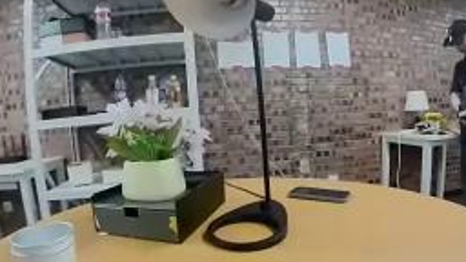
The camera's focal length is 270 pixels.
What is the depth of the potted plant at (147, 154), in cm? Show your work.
Physical span ≈ 17.7 cm
Endpoints: (98, 132), (183, 170)
Span in the image = √((183 − 98)² + (170 − 132)²) = 93 px
Depth = focal length × physical span / span in the image = 270 × 17.7 / 93 = 51.4 cm
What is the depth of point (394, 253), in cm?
35.6
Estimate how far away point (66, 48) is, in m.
1.366
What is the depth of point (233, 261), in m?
0.393
